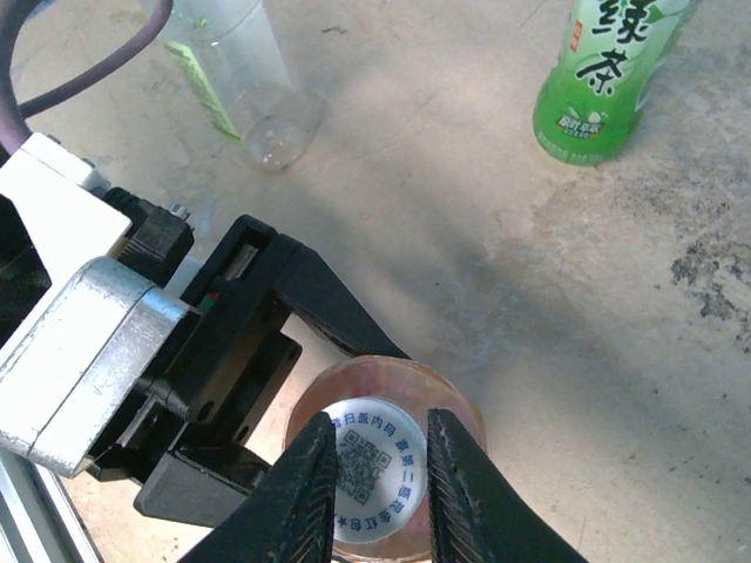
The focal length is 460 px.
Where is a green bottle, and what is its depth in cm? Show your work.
Location: (599, 82)
Edges: (562, 46), (646, 89)
Span in pixels = sqrt((646 - 562)^2 + (89 - 46)^2) = 94 px
True span: about 5.3 cm
Distance from the camera = focal length * true span / span in pixels = 460 * 5.3 / 94 = 25.9 cm
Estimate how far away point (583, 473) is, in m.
0.26
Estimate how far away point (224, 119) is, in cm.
29.3
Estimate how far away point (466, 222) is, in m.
0.32
